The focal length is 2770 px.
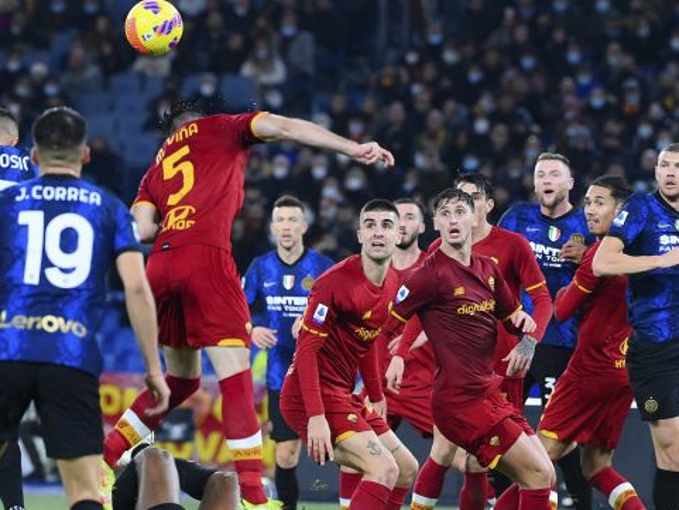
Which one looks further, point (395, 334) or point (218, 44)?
point (218, 44)

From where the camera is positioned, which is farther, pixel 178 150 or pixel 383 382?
pixel 383 382

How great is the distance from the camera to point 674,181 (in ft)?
58.4

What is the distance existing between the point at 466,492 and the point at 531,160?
60.4 feet

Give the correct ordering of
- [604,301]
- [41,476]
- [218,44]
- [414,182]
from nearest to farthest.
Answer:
[604,301]
[41,476]
[414,182]
[218,44]

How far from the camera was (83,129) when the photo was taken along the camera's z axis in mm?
13098

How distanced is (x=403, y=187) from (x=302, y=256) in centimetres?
1332

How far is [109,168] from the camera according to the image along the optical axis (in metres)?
38.4

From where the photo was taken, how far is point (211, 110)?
109ft

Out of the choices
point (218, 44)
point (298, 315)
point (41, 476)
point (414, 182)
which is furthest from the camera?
point (218, 44)

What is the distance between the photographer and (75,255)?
12.8m

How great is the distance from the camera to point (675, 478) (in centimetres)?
1773

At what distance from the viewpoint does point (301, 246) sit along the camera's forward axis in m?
23.6

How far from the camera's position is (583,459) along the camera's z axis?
19.0 metres

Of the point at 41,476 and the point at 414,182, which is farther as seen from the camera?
the point at 414,182

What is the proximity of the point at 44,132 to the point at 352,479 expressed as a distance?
613cm

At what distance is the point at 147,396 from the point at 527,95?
76.4ft

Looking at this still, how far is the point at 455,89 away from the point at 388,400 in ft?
67.5

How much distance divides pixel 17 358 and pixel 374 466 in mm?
4129

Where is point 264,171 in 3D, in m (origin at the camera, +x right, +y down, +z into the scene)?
(-1.03, -1.15, 38.11)

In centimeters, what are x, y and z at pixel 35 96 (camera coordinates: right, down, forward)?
(-454, -236, 4142)

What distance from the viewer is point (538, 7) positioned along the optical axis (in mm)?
43346

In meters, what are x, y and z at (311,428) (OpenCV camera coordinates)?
(-0.16, 1.01, 16.02)
